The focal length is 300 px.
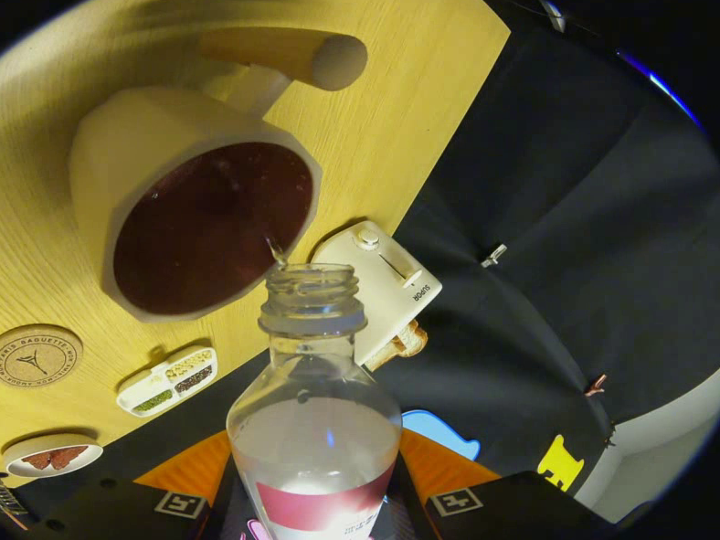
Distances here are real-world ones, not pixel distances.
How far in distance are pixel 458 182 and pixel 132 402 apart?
1146 mm

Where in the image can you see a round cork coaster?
(34, 356)

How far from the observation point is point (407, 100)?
11.88 inches

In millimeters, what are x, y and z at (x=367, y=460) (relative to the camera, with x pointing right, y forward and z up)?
(5, 78, -69)

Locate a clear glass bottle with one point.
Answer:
(312,415)

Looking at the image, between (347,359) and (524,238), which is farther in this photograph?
(524,238)

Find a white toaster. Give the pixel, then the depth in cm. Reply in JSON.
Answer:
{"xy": [388, 290], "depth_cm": 36.9}

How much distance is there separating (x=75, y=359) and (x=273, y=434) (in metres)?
0.253

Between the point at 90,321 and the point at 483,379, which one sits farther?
the point at 483,379

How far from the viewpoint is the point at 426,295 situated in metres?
0.384

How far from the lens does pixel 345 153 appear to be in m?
0.302

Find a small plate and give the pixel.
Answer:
[53, 457]

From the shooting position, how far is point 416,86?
28.9 centimetres

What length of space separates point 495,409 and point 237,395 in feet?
2.410

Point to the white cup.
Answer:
(194, 206)

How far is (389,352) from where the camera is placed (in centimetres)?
41.8

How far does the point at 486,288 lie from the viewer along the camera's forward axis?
104.7 cm

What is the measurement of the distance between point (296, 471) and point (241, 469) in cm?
2.6

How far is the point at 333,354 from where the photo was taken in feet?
0.296

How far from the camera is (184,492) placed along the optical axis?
0.188ft

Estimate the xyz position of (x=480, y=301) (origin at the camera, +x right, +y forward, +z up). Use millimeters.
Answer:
(428, 997, -115)

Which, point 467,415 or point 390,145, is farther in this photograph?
point 467,415
